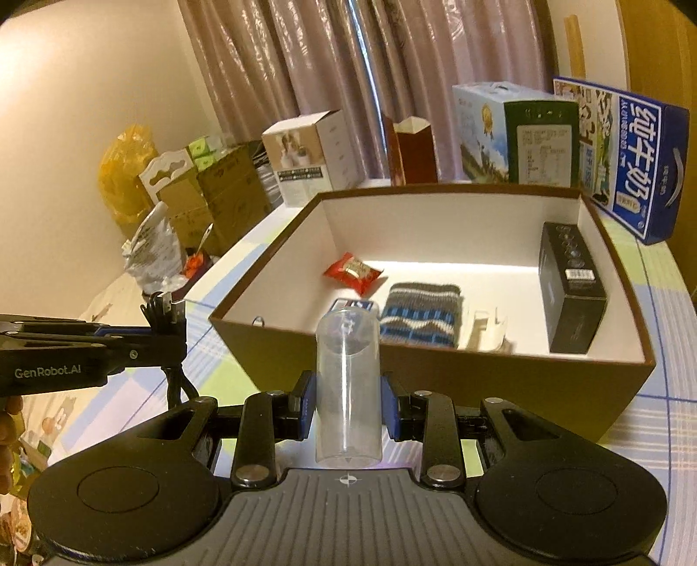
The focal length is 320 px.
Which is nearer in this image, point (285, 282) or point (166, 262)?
point (285, 282)

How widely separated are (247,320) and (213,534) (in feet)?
0.921

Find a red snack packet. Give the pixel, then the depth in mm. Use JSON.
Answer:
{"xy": [354, 272], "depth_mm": 416}

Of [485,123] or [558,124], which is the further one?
[485,123]

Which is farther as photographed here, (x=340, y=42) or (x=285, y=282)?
(x=340, y=42)

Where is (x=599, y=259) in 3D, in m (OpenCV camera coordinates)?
(0.239, -0.040, 0.241)

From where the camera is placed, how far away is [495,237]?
370 millimetres

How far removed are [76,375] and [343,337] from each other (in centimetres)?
12.0

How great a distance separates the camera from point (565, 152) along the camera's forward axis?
0.355m

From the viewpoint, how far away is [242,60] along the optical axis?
135.3 centimetres

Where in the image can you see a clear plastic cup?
(347,388)

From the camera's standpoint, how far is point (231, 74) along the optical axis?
4.742ft

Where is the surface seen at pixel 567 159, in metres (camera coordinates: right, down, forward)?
(0.319, -0.207, 0.361)

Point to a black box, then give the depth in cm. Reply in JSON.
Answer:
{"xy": [571, 288], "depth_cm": 23.6}

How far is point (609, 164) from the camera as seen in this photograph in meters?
0.371

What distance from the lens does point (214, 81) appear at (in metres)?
1.471

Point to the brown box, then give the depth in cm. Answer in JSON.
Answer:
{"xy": [436, 375], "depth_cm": 20.0}

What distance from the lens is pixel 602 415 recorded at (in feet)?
0.559

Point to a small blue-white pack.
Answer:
(353, 305)

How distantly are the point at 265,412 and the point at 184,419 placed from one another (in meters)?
0.023

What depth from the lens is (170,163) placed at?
130.9 cm

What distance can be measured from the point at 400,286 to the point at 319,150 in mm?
352
